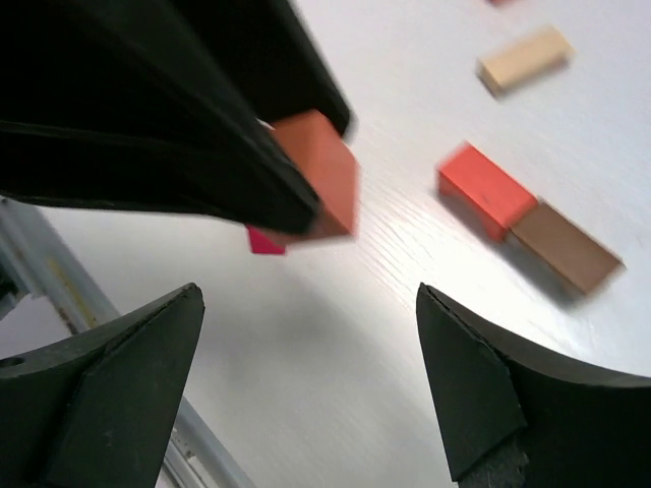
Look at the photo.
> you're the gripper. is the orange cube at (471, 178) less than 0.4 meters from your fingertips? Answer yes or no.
Yes.
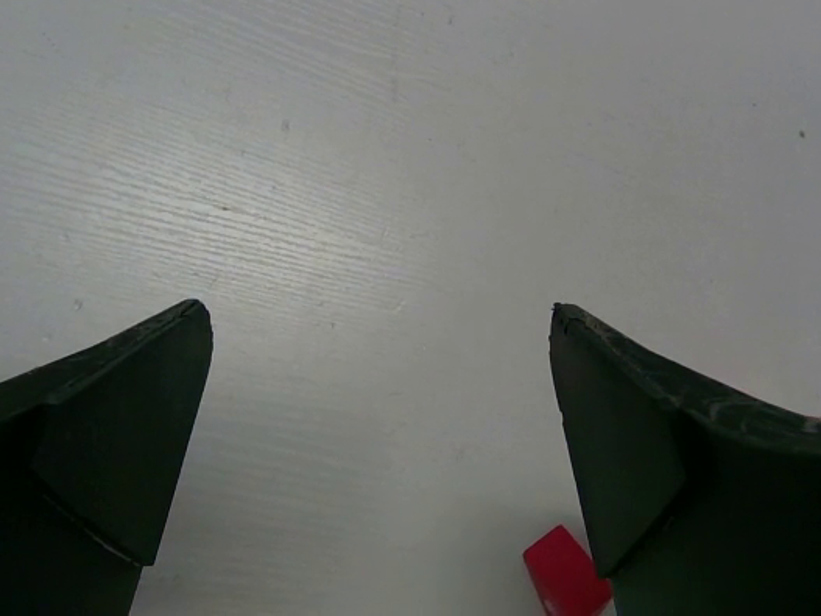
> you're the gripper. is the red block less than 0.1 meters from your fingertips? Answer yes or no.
No.
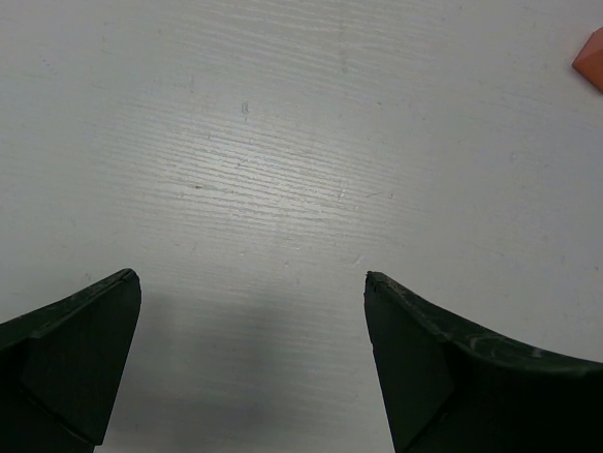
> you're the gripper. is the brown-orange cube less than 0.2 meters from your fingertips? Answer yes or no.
No.
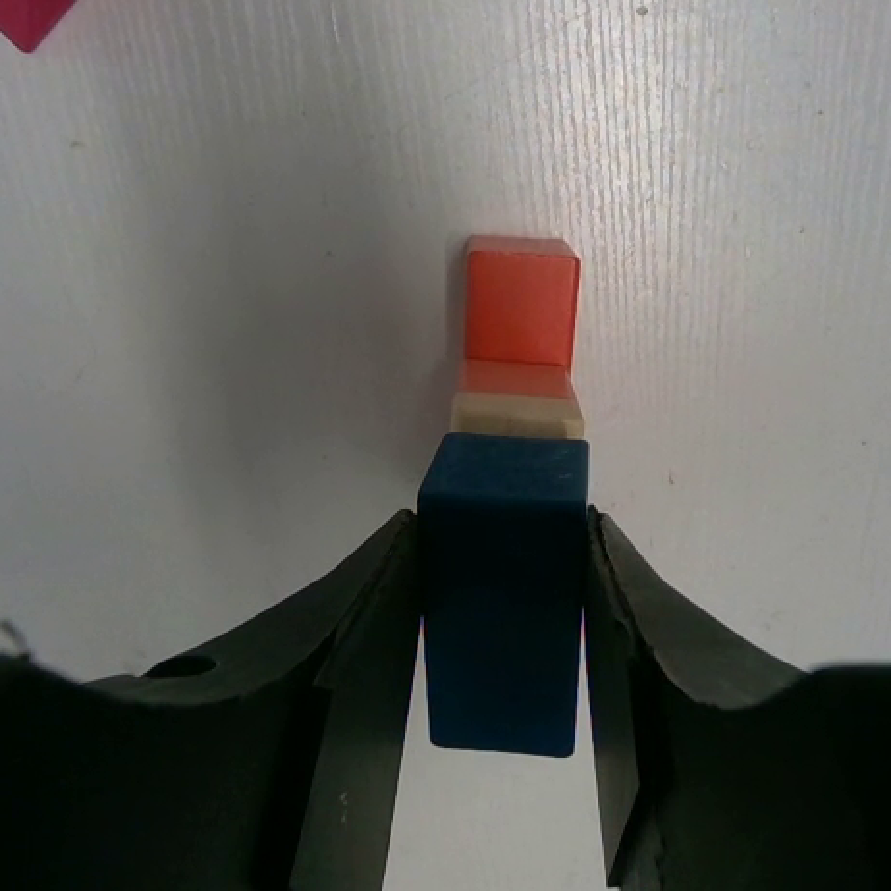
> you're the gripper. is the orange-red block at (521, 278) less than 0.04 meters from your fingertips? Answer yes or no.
No.
